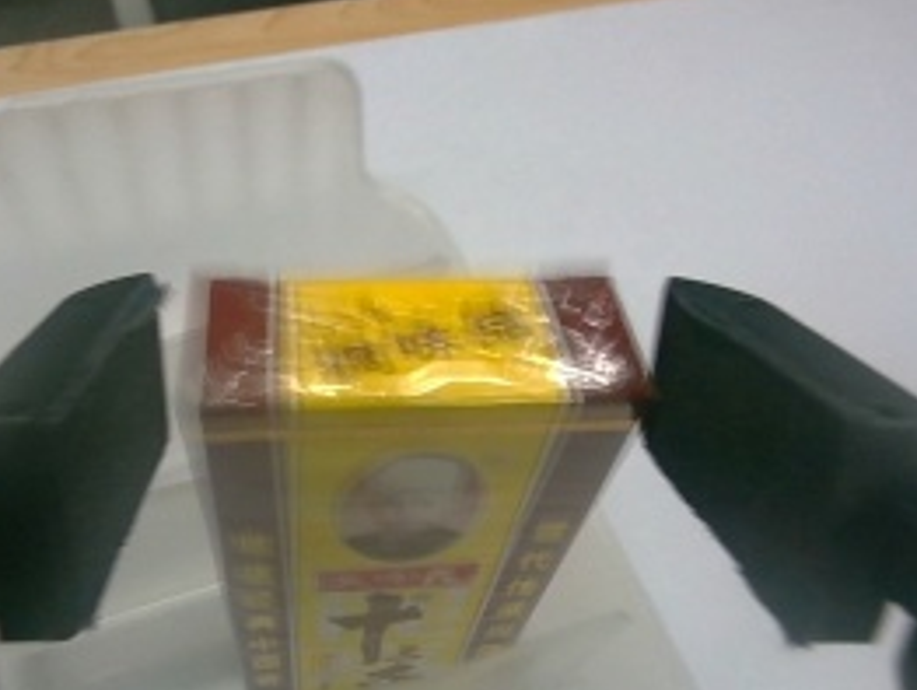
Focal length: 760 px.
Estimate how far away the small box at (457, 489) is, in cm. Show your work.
Actual size ≈ 5.2 cm
Opposite edges: (205, 493), (601, 487)
Size in the image = √((601 − 205)² + (493 − 487)²) = 396 px
Distance = focal length × actual size / size in the image = 760 × 5.2 / 396 = 10.0 cm
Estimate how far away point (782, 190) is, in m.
0.322
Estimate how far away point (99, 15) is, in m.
1.445
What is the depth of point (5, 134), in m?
0.180
